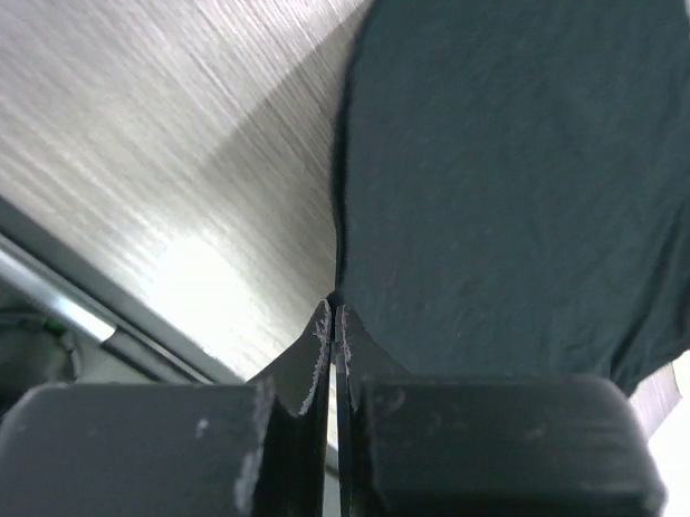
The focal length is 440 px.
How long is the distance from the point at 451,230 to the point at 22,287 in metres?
0.274

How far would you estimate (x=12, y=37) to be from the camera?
19.5cm

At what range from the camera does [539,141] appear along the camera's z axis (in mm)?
352

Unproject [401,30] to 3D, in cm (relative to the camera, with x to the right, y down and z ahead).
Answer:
(3.6, -14.4, 27.7)

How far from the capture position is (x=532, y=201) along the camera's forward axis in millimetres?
365

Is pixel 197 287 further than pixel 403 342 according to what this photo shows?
No

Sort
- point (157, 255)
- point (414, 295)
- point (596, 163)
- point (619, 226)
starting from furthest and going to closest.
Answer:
1. point (619, 226)
2. point (596, 163)
3. point (414, 295)
4. point (157, 255)

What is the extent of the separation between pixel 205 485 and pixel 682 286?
0.596 m

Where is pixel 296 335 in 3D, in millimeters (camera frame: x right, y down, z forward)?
(-35, 56, 319)

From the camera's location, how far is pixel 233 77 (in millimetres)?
244

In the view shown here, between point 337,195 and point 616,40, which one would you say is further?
point 616,40

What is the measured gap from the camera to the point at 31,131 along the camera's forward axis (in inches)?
8.19

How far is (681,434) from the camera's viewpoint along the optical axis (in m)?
0.781

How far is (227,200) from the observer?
0.865 ft

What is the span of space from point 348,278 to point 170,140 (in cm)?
14.5

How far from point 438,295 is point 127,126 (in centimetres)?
24.2

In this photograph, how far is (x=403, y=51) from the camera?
28.1 cm

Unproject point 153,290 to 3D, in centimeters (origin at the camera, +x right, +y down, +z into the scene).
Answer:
(-11.4, 1.9, 26.0)

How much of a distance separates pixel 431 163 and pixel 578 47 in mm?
163

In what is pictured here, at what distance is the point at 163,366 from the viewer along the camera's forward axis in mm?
278

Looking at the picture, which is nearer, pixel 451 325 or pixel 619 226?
pixel 451 325

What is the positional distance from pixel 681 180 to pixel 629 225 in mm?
81

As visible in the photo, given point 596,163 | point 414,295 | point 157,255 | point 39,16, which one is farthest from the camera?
point 596,163
